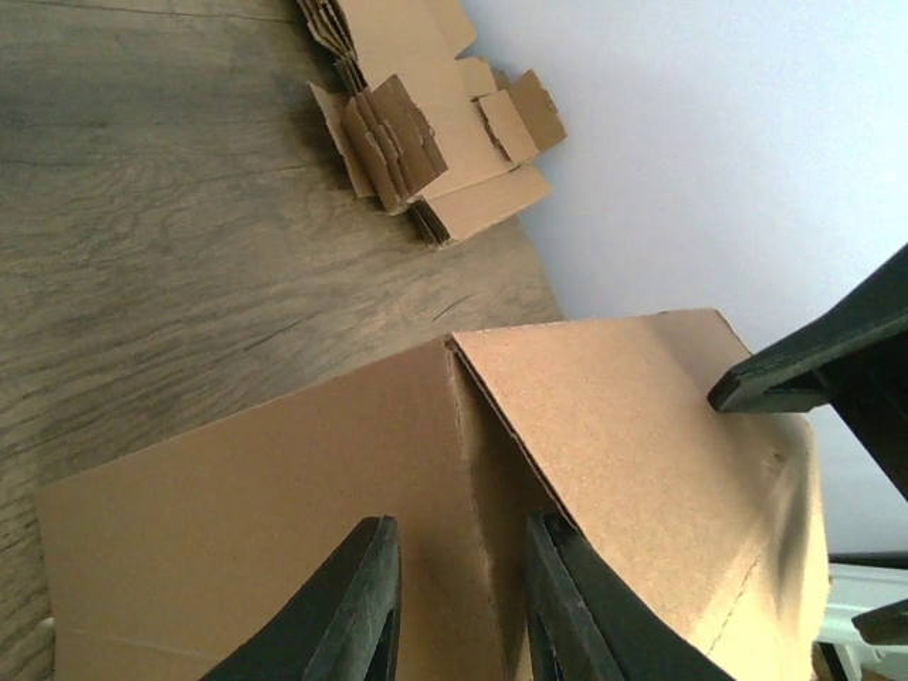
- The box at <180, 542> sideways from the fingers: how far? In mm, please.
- 76 mm to the left
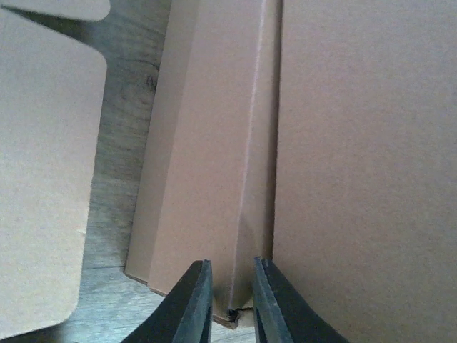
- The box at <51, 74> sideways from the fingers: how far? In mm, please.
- 106 mm to the left
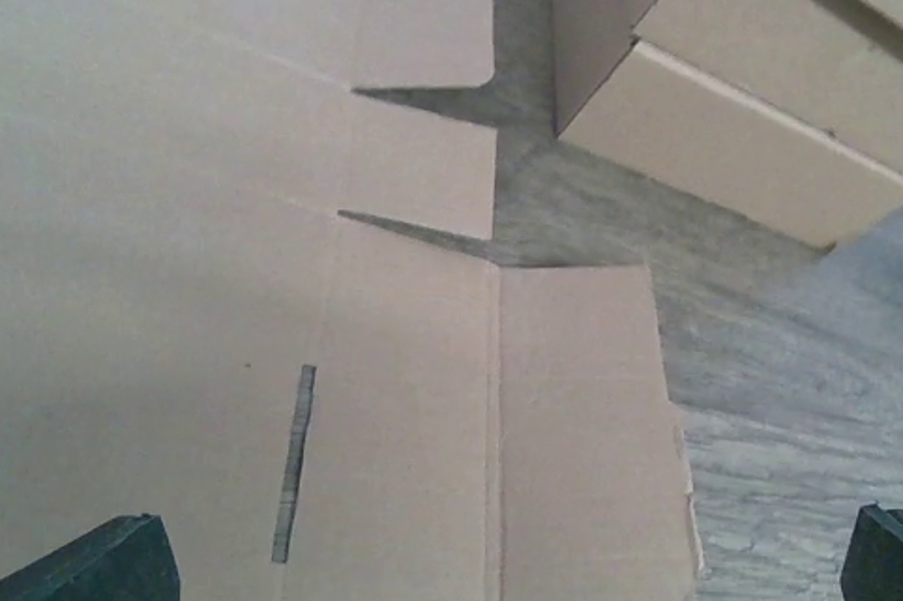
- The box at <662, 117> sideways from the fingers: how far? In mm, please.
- 71 mm to the right
